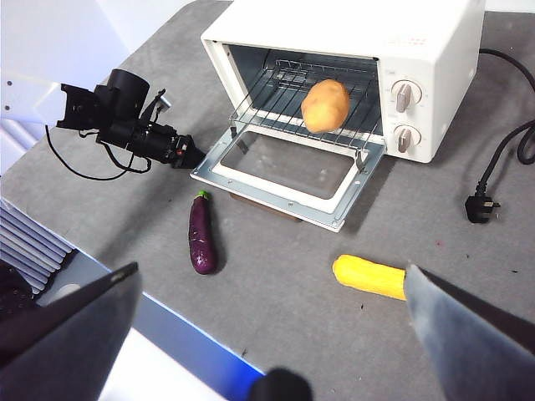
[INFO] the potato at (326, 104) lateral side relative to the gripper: right
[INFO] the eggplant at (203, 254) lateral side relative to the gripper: left
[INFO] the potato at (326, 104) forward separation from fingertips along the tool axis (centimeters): 41.6
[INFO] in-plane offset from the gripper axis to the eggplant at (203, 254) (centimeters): left: 10.3 / down: 20.3
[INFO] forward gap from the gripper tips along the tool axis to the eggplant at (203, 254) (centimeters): 37.1
